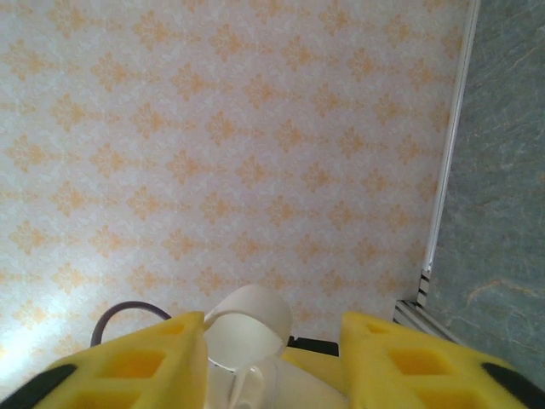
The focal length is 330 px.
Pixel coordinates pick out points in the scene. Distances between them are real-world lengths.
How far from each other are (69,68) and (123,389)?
608 millimetres

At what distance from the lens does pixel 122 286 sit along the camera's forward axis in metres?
0.60

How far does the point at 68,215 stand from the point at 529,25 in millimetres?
758

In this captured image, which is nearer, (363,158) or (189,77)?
(189,77)

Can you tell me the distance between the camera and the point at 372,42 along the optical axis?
0.61m

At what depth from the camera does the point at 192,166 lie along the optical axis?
589mm

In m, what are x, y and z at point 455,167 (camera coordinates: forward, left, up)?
(0.575, -0.311, 0.060)

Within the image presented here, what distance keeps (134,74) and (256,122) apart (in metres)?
0.22

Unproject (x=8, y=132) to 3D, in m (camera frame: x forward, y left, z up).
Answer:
(0.525, 0.426, 0.110)

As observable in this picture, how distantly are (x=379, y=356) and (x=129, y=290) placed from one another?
2.059ft

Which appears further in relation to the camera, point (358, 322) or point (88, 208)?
point (88, 208)

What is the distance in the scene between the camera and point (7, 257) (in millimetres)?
558

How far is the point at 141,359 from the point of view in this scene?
71 millimetres

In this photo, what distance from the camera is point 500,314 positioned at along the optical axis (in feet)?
1.55

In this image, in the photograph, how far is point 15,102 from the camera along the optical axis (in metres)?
0.52

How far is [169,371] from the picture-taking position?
0.200 ft

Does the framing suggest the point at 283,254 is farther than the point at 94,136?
Yes

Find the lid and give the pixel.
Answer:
(250, 328)
